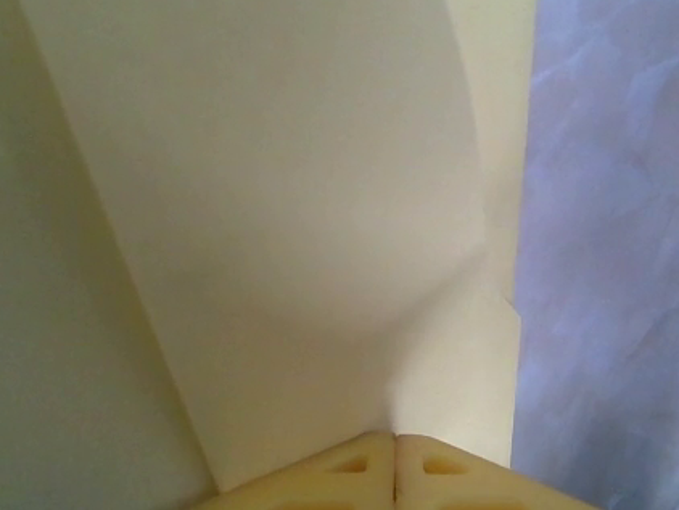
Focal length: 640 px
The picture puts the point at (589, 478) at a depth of 14.8cm.
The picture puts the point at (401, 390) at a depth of 9.2cm.
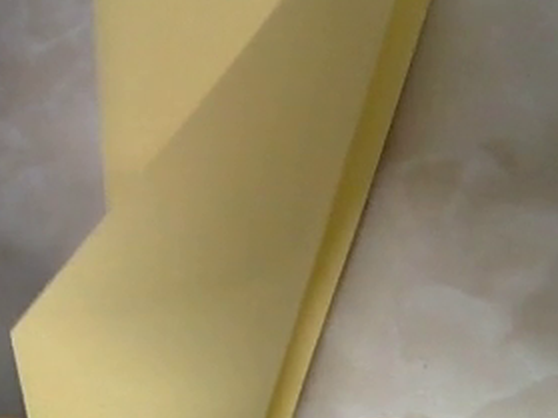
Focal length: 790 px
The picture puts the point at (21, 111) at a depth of 18.8cm.
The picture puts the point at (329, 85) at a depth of 10.9cm.
